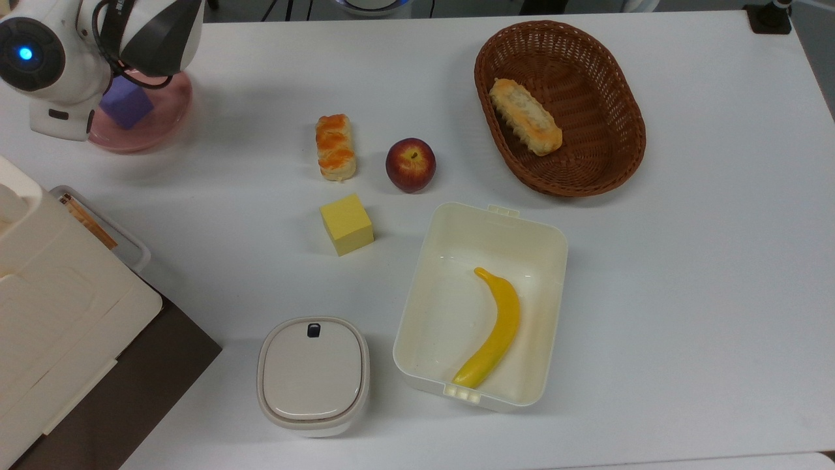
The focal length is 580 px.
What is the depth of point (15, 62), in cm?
57.5
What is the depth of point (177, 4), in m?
0.64
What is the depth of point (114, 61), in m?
0.81
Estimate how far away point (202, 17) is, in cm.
67.4
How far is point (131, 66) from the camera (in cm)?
86.6
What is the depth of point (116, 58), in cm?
81.4
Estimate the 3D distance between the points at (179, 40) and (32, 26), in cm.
13.6
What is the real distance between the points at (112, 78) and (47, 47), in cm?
22.5
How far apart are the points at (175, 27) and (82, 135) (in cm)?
21.4
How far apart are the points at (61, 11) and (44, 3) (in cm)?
1.5
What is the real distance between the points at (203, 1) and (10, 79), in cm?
21.5
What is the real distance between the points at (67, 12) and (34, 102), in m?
0.17
